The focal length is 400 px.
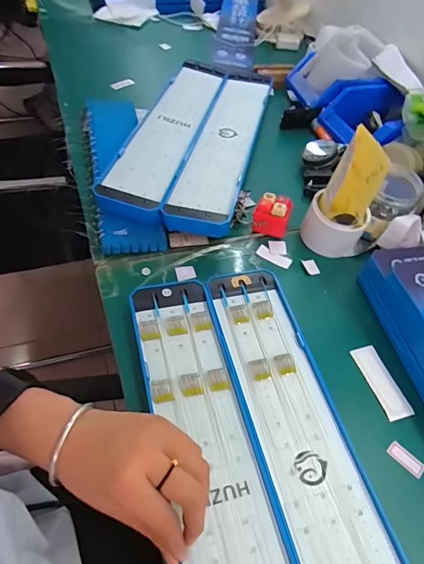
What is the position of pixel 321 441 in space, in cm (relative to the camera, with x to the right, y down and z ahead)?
(10.4, 15.2, 38.1)

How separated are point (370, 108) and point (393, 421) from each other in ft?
1.911

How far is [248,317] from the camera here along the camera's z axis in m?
0.461

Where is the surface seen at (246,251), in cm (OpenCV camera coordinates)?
(4.6, -4.1, 53.8)

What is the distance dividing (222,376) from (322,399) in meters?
0.105

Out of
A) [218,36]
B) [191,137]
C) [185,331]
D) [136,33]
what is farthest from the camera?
[136,33]

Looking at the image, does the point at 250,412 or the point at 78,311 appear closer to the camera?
the point at 250,412

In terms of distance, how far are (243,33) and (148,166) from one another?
699mm

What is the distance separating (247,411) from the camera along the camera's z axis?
39.6cm

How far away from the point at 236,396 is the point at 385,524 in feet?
0.542

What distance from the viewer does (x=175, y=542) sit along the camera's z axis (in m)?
0.296

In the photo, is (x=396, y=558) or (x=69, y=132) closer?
(x=396, y=558)

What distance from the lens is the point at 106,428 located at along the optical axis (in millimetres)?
313

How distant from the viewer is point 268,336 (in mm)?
448

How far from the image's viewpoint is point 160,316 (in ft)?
1.471

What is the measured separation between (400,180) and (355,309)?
0.223 m

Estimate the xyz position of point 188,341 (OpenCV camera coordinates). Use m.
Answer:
(-0.026, 0.064, 0.433)

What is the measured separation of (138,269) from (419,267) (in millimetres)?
326

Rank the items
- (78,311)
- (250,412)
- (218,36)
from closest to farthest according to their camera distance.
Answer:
(250,412)
(218,36)
(78,311)

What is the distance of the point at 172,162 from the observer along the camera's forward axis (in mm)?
585

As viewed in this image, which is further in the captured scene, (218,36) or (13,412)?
(218,36)

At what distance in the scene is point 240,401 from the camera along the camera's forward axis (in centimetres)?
39.9

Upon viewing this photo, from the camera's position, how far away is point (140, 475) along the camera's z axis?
28.2cm
